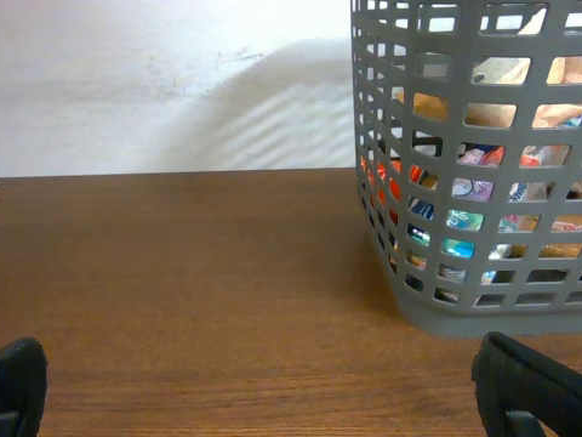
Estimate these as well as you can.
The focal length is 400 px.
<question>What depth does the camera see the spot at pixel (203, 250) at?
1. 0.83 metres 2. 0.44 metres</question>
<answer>2</answer>
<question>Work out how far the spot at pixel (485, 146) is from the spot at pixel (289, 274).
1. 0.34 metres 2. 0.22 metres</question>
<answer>2</answer>
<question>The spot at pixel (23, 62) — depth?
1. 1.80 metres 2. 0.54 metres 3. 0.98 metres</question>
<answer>2</answer>
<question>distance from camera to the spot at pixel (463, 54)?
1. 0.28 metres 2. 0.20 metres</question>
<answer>2</answer>
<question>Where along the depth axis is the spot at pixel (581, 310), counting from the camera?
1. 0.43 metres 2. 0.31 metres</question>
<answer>2</answer>
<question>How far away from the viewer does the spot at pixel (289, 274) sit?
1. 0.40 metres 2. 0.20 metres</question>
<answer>1</answer>
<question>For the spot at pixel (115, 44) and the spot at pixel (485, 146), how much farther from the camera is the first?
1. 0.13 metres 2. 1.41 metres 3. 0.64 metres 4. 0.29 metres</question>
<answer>4</answer>
